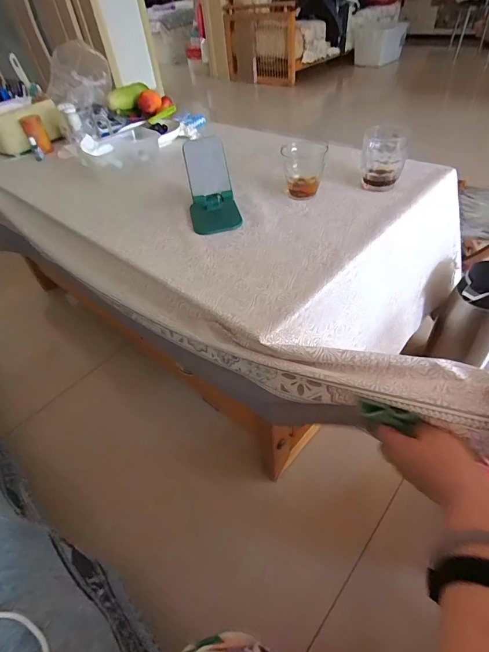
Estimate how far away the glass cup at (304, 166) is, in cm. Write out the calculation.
Edges: (304, 140), (304, 199)
True size ≈ 11.1 cm
Size in pixels = 199 − 140 = 59 px
Focal length ≈ 360 px
Depth = focal length × true size ÷ size in pixels = 360 × 11.1 ÷ 59 = 67.7 cm
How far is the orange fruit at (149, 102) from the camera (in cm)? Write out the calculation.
Edges: (149, 89), (149, 115)
True size ≈ 8.3 cm
Size in pixels = 115 − 89 = 26 px
Depth = focal length × true size ÷ size in pixels = 360 × 8.3 ÷ 26 = 114.9 cm
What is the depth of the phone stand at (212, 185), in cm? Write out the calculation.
Edges: (197, 138), (219, 233)
True size ≈ 16.8 cm
Size in pixels = √((219 − 197)² + (233 − 138)²) = 98 px
Depth = focal length × true size ÷ size in pixels = 360 × 16.8 ÷ 98 = 61.7 cm
